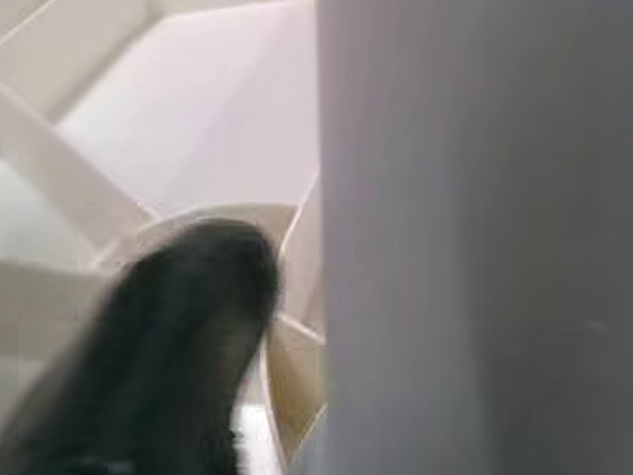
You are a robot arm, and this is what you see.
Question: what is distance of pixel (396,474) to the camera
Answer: 2.5in

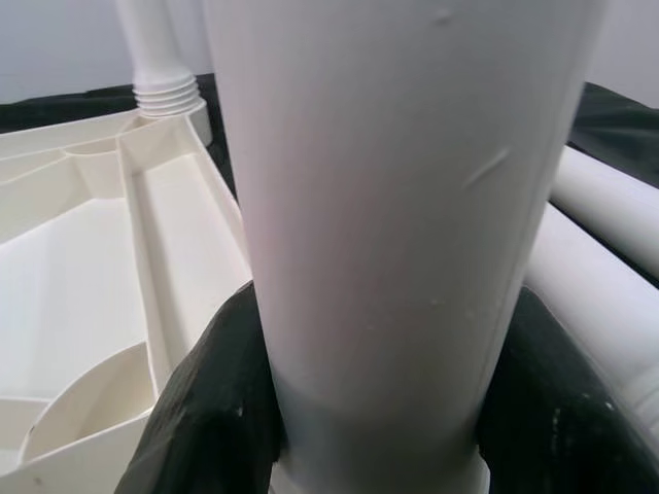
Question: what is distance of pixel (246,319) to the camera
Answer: 2.6in

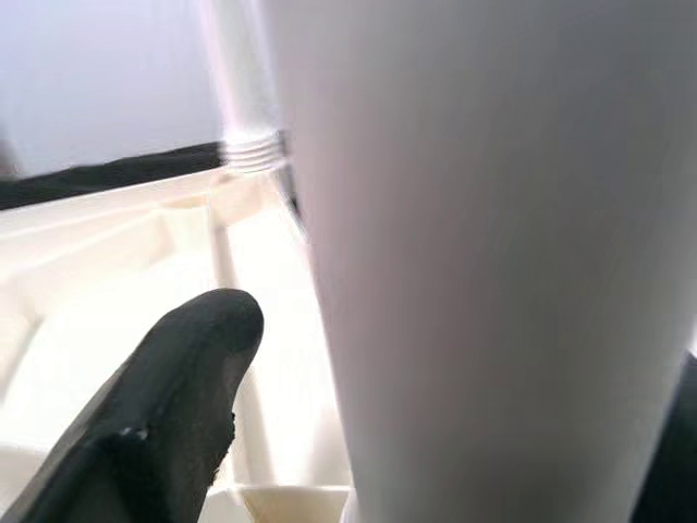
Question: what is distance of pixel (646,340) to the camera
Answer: 2.4in

